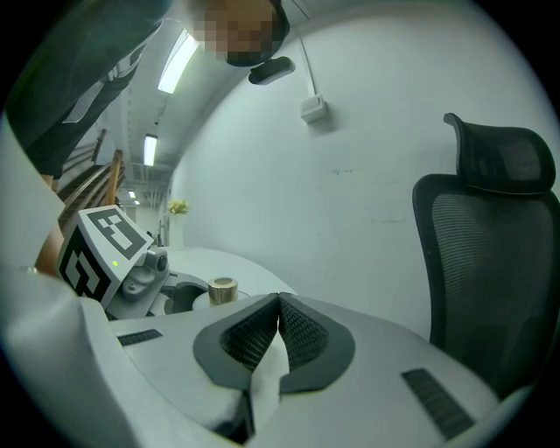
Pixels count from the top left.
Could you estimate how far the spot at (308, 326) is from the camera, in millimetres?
67 millimetres

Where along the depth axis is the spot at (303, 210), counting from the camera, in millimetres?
435 millimetres

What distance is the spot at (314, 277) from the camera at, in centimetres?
39.9 centimetres

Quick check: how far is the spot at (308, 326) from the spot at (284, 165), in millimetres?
509 millimetres

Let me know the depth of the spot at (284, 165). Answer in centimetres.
48.7 centimetres

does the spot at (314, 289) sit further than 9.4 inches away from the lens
yes

